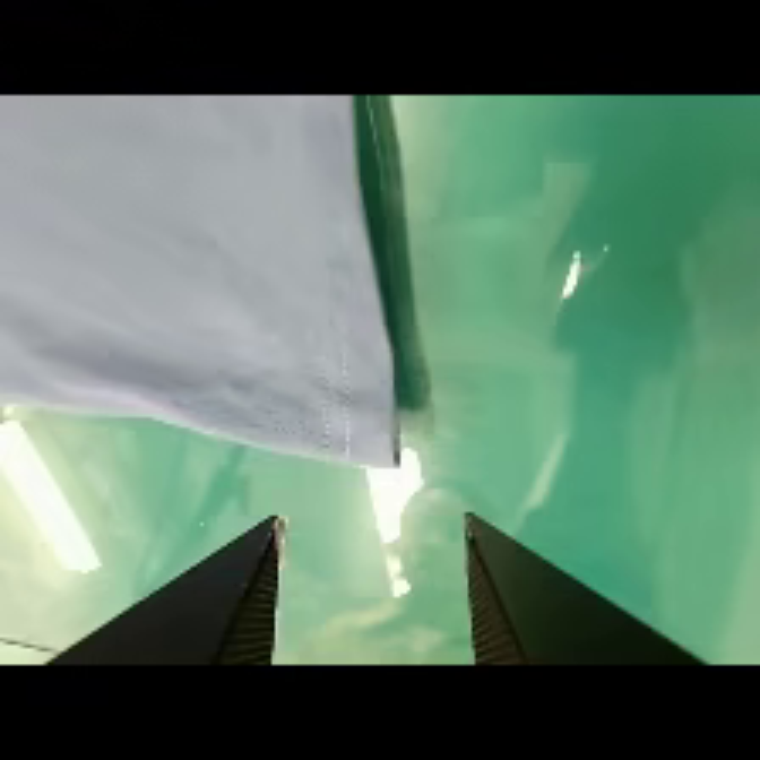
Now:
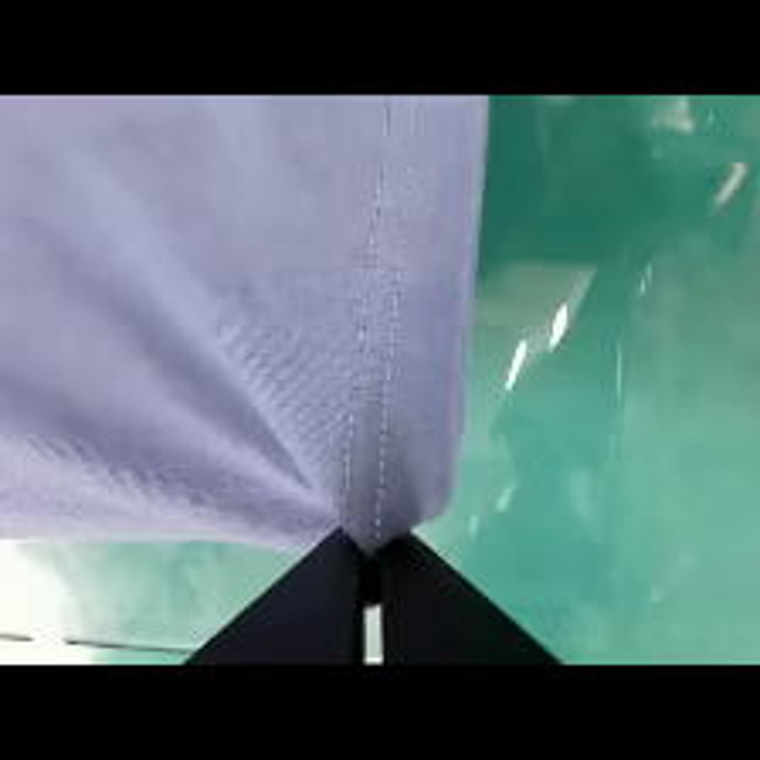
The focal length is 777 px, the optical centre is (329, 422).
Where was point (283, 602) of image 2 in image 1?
on the gripper
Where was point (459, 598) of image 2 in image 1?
on the gripper
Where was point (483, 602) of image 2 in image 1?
on the gripper
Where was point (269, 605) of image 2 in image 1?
on the gripper
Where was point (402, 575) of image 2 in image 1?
on the gripper
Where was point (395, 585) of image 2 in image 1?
on the gripper
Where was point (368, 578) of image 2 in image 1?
on the gripper
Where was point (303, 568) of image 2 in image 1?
on the gripper
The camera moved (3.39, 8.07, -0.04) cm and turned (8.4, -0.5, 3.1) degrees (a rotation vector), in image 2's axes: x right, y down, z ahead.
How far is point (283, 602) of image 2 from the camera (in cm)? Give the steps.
In image 1: it moves with the camera, so can't triangulate
Estimated depth: about 12.2 cm
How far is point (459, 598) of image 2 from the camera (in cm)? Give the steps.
In image 1: it moves with the camera, so can't triangulate
Estimated depth: about 12.6 cm
